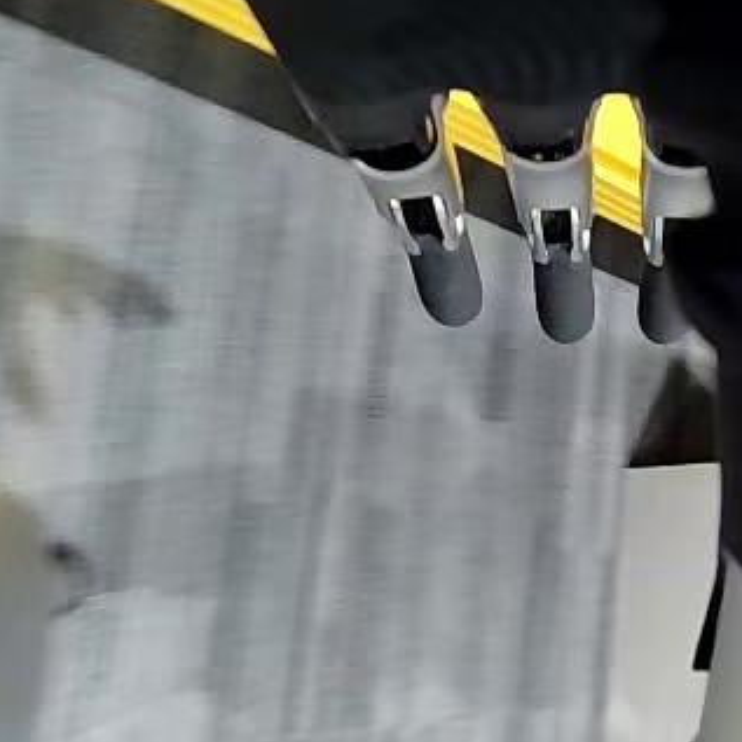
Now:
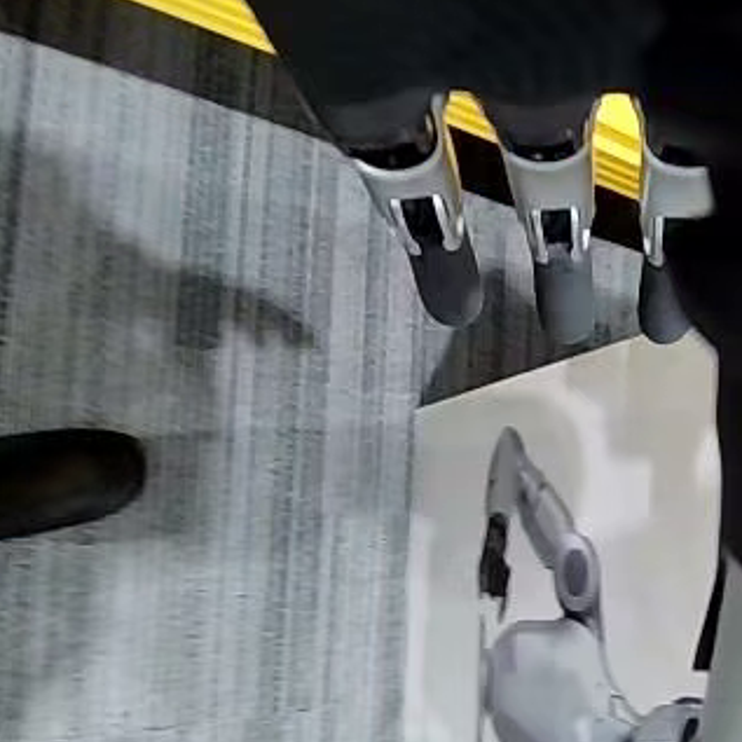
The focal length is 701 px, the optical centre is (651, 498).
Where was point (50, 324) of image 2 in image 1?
[370, 397]
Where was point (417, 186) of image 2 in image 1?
on the gripper
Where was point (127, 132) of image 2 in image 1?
hidden
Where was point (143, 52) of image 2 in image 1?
hidden
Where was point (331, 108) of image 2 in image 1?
on the gripper
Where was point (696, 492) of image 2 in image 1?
out of view
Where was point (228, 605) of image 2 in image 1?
[491, 622]
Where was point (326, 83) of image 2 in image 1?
on the gripper
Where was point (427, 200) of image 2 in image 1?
on the gripper
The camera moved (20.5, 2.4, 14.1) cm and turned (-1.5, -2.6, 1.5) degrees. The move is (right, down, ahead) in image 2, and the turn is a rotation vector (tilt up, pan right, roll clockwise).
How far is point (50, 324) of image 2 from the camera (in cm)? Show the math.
Same point in image 1: (370, 397)
Lens distortion: small
Without the rotation = (370, 397) rotated by (1.5, 2.6, -1.5) degrees = (403, 387)
Parallax in x = 403 - 50 = 353 px
Pixels from centre = 403 - 651 = -248 px
Depth = (focal length * move right - pixels from centre * move ahead) / parallax = (701 * 20.5 - (-248) * 14.1) / 353 = (14370.5 - (-3496.8)) / 353 = 17867.3 / 353 = 50.6 cm
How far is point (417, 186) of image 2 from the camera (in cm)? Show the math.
Same point in image 1: it moves with the camera, so can't triangulate
Estimated depth: about 14.0 cm
